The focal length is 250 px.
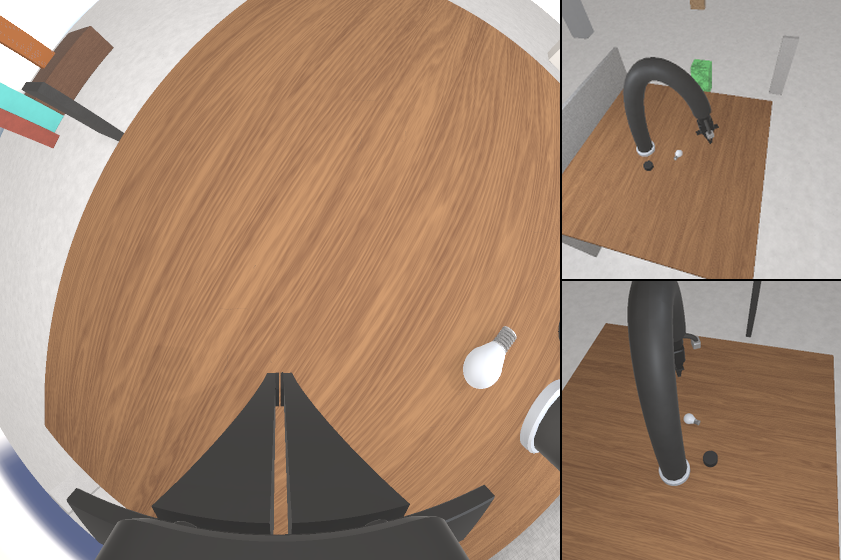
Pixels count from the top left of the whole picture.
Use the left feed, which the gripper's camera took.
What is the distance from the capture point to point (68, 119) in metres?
1.099

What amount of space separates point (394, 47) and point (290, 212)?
0.722 ft

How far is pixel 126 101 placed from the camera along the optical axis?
3.298 feet

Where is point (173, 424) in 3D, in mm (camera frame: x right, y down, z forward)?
(-105, 142, 204)

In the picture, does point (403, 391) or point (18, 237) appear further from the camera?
point (18, 237)

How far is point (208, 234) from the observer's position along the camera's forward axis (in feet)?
0.628

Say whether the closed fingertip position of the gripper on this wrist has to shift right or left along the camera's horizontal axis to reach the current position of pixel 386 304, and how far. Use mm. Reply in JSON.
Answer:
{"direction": "right", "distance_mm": 78}

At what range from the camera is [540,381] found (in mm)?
146

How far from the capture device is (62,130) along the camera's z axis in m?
1.107

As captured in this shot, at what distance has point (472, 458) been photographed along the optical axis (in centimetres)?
15.9

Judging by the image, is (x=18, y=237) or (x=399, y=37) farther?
(x=18, y=237)

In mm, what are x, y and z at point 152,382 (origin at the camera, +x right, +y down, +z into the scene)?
(-122, 98, 205)

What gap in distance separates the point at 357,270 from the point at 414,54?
0.790ft

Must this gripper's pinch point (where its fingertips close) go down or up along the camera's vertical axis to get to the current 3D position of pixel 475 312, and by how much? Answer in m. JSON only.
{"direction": "up", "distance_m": 0.030}

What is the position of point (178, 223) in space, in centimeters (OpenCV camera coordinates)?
(-8.5, -4.7, 19.5)

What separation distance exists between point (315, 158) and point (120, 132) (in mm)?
1236

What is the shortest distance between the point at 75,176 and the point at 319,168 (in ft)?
5.361

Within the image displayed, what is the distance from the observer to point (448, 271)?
0.540ft

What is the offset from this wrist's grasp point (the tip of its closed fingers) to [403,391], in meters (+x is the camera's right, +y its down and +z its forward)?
(0.100, 0.033, 0.039)

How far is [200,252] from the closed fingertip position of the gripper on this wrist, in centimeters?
11.7

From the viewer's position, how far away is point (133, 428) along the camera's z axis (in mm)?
213

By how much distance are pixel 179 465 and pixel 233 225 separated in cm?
25.5

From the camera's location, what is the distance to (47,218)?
3.669 ft

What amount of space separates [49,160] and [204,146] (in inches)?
79.17
